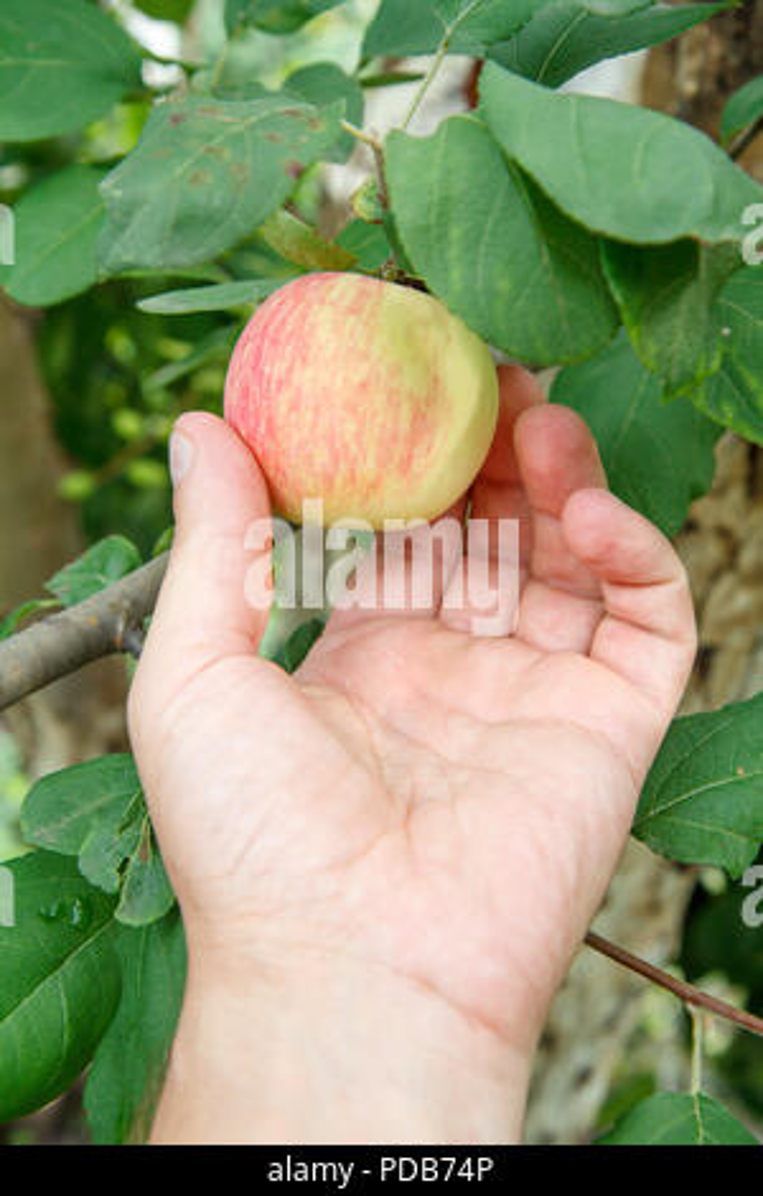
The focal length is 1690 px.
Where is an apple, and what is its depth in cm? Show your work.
Position in the image: (362, 400)
Edge pixels: (237, 344), (487, 454)
Apparent size = √((487 − 237)² + (454 − 344)²) = 273 px
Physical size ≈ 6.6 cm
Distance = focal length × physical size ÷ apparent size = 1690 × 6.6 ÷ 273 = 40.9 cm
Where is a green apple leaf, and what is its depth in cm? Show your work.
Position in the image: (497, 245)
Edge pixels: (398, 133), (591, 352)
Apparent size = √((591 − 398)² + (352 − 133)²) = 292 px
Physical size ≈ 6.3 cm
Distance = focal length × physical size ÷ apparent size = 1690 × 6.3 ÷ 292 = 36.5 cm
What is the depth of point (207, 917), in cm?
40.0
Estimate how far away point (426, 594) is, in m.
0.476
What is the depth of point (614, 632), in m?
0.446
